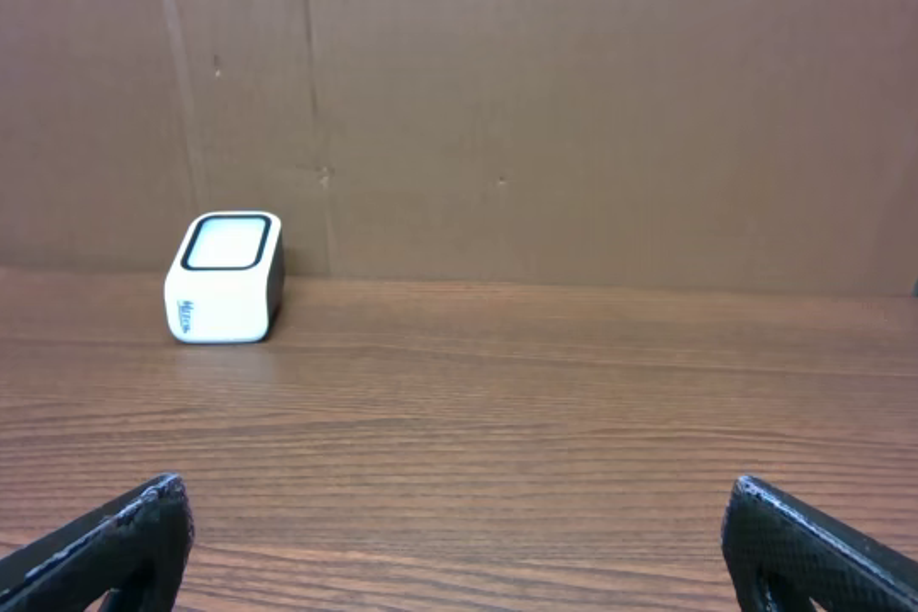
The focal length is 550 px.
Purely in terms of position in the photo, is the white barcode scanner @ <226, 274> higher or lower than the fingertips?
Higher
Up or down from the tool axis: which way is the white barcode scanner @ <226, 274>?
Down
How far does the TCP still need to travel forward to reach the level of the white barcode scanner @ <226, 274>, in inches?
15.0 inches
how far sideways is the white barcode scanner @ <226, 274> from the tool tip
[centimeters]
Left 20.4 centimeters
